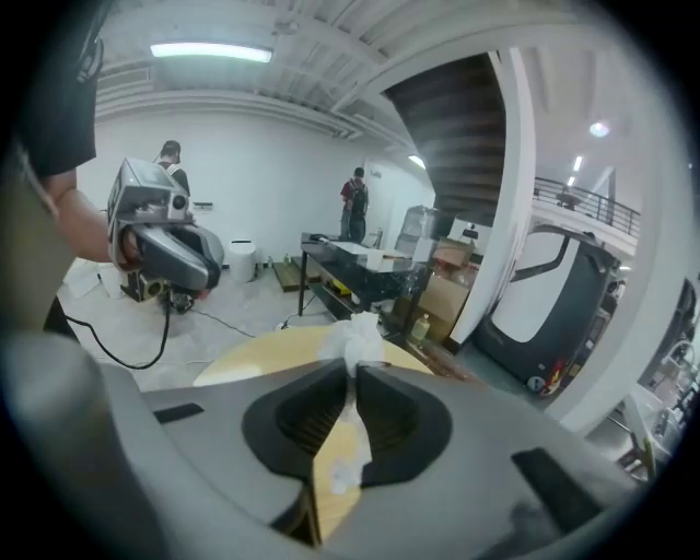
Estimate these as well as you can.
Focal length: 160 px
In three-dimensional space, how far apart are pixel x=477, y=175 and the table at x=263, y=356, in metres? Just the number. 2.87
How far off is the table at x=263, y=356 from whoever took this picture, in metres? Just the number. 0.37
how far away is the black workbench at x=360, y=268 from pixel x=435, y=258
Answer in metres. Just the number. 1.14
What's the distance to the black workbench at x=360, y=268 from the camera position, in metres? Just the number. 0.75
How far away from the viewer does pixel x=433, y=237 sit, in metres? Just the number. 1.95
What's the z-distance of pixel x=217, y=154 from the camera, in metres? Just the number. 1.74
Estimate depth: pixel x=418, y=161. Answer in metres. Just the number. 3.02
